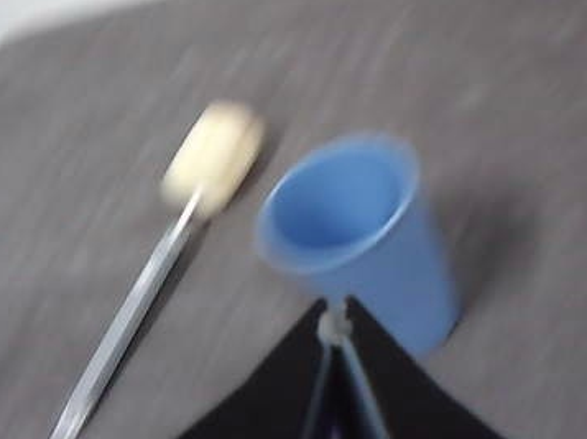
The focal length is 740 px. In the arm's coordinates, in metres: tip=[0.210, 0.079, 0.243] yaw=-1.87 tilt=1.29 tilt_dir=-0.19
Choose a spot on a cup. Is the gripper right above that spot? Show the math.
Cup: at (347, 226)
Going straight down, the gripper lands: below the picture
Offset right in the picture ≈ -0.056 m
Offset up in the picture ≈ 0.218 m
Picture right, in the arm's axes = (cos(yaw), sin(yaw)) = (cos(-1.87), sin(-1.87)) = (-0.295, -0.956)
Picture up, in the arm's axes = (-sin(yaw), cos(yaw)) = (0.956, -0.295)
Move = offset right × picture right + offset up × picture up = -0.056 × (-0.295, -0.956) + 0.218 × (0.956, -0.295) = (0.225, -0.011) m
Goal = tip + move = (0.210, 0.079) + (0.225, -0.011) = (0.435, 0.068) m
Length of the move = √(0.225² + (-0.011)²) = 0.225 m
Lined up (within 0.02 m)? 0.225 ≥ 0.02, so no
